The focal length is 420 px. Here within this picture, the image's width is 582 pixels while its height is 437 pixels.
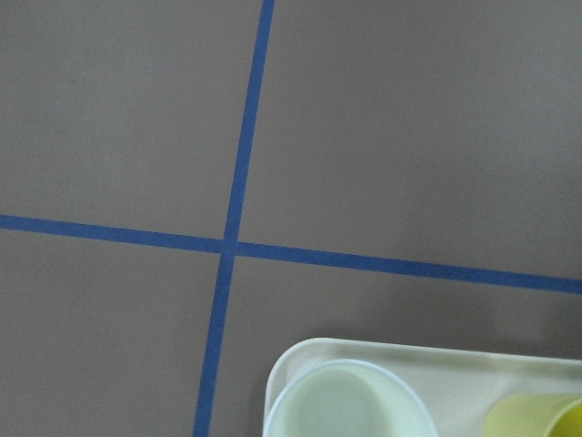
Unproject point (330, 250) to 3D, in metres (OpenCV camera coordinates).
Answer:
(0.027, 0.021, 0.292)

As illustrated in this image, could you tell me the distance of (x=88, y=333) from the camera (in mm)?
279

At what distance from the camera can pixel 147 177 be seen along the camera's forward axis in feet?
1.01

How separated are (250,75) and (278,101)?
0.03 m

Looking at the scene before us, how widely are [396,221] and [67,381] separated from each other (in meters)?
0.24

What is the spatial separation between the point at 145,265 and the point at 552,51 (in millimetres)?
351

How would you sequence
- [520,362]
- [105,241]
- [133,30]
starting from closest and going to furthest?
[520,362]
[105,241]
[133,30]

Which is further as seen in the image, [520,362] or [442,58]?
[442,58]

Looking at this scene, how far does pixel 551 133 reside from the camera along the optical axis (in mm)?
313

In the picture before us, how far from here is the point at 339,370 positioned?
26.8cm

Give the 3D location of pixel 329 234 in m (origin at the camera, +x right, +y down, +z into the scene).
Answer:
(0.027, 0.009, 0.295)

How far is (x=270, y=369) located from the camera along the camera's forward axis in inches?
10.64

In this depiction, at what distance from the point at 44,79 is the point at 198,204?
167 mm

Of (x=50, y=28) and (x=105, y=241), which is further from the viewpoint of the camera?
(x=50, y=28)

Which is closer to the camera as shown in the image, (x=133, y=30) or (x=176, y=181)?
(x=176, y=181)

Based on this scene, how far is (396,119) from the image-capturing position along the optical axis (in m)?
0.32

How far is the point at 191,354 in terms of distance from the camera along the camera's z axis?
0.900 feet

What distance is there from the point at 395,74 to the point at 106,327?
279 mm

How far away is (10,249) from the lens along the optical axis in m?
0.30

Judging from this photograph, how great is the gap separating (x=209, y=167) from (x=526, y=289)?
0.23 metres

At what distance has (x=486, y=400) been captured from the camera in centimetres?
26.0

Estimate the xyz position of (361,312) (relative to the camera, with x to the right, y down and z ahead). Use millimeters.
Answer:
(46, 61, 279)

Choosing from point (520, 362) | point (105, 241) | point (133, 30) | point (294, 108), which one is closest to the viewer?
point (520, 362)
